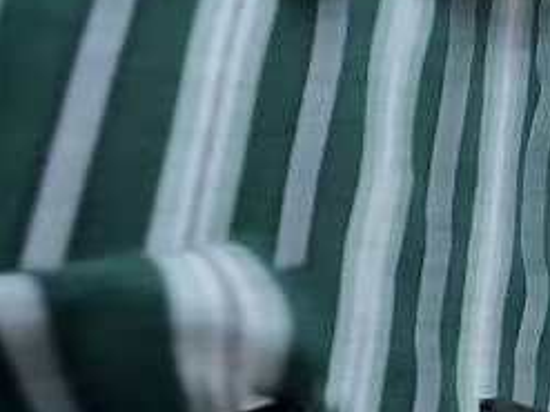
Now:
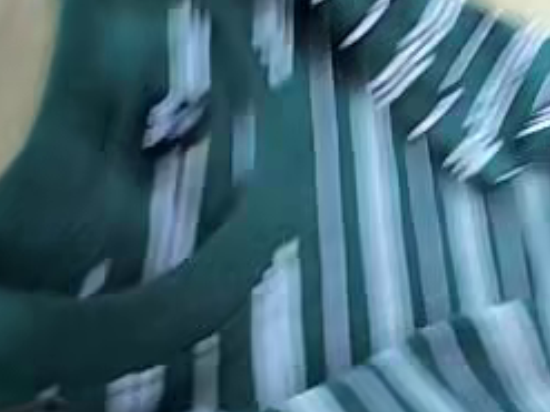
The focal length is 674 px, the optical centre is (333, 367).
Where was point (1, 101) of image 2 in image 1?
out of view
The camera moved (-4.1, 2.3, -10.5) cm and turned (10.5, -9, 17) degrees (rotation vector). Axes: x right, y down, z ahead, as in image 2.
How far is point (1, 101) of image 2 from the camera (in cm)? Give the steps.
In image 1: out of view, so can't triangulate
Estimated depth ≈ 17.6 cm
